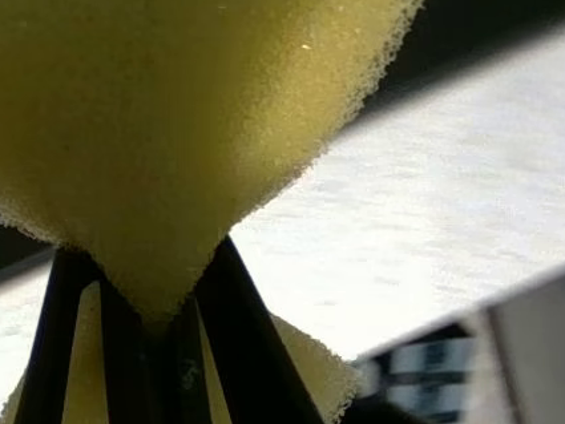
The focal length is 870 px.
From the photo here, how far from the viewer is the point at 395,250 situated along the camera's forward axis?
35.7 cm

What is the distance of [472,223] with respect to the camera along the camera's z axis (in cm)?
36.4

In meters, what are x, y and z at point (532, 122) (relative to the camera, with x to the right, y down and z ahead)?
(0.090, -0.033, 0.357)

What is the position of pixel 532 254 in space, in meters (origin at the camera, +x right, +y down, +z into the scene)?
(0.096, 0.018, 0.377)

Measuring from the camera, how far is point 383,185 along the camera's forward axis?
34.7cm

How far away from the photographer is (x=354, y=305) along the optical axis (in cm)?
36.0

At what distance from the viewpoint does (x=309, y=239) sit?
1.129 feet

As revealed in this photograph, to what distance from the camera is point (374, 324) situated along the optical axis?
367mm

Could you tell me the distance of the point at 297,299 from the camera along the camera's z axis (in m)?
0.35

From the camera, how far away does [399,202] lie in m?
0.35

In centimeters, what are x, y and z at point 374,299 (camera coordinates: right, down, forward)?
(3.4, 3.5, 36.2)

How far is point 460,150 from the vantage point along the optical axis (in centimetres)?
35.2
